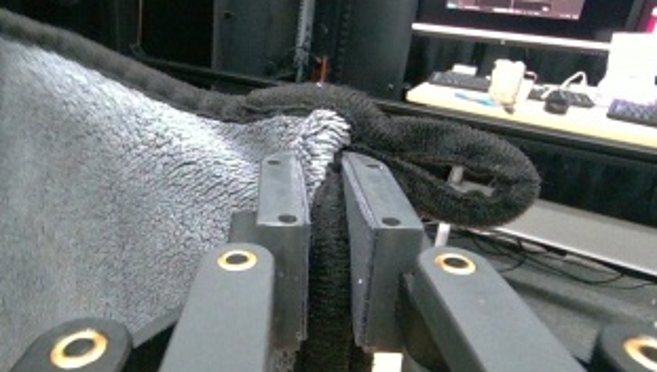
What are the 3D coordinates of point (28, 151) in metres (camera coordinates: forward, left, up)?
(0.137, 0.096, 0.011)

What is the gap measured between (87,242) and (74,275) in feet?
0.037

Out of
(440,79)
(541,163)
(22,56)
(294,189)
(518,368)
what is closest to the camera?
(518,368)

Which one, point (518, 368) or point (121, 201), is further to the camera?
point (121, 201)

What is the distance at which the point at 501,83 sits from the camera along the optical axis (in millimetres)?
1199

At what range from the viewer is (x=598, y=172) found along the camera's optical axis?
1831 mm

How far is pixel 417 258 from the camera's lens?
0.073m

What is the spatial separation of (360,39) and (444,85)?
1.657ft

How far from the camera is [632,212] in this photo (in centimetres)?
183.4

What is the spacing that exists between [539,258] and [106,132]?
212.8cm

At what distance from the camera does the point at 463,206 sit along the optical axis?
0.334 ft

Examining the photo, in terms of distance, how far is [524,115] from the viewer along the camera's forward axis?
1142mm

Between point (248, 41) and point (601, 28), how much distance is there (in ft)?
3.498

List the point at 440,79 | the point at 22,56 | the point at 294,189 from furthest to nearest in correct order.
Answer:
the point at 440,79
the point at 22,56
the point at 294,189

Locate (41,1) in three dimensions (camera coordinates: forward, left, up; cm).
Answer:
(118.5, 79.8, 51.5)

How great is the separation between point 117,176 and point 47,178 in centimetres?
3.2

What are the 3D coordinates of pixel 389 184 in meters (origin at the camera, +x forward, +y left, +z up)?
(0.087, -0.011, 0.000)

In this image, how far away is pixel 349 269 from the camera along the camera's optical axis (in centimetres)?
8.9

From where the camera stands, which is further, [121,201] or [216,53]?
[216,53]

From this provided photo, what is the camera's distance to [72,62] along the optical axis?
0.479 feet

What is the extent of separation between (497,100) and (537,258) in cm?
104.5

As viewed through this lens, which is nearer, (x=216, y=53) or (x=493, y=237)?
(x=216, y=53)

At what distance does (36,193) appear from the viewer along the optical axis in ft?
0.432
